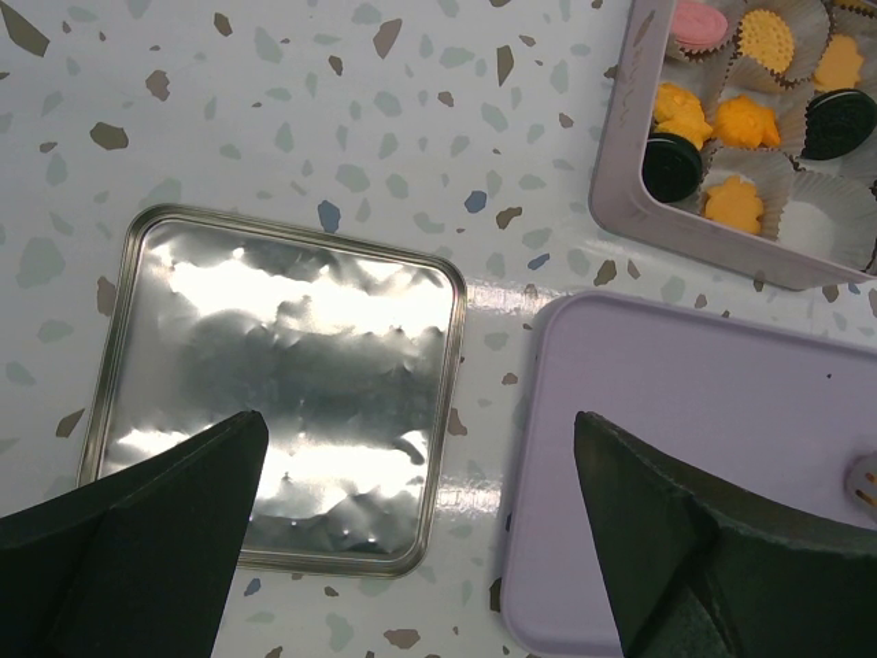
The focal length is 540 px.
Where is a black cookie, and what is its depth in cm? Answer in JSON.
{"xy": [842, 117], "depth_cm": 34.2}
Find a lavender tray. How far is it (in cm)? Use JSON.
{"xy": [769, 410], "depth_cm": 36.3}
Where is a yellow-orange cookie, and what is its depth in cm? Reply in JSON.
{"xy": [765, 34], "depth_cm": 35.3}
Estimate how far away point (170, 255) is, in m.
0.290
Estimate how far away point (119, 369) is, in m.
0.283
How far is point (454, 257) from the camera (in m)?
0.324
